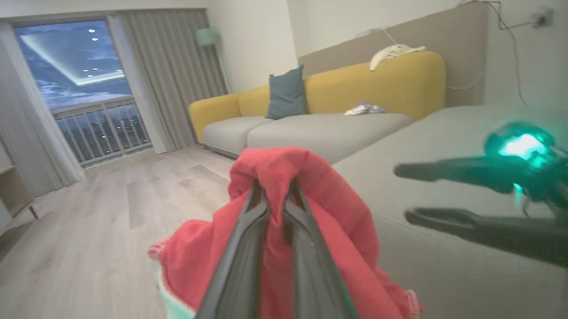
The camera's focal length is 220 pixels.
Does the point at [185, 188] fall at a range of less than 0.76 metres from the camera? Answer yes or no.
No

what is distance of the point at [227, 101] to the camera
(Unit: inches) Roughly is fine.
It's 118 inches away.

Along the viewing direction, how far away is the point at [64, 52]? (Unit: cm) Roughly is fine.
The point at [64, 52] sits about 272 centimetres away.

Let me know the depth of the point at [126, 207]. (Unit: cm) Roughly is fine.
The camera is 165 centimetres from the point at [126, 207].

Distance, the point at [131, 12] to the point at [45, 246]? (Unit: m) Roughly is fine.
I'd say 3.10 metres.

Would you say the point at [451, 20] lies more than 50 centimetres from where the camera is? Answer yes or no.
Yes

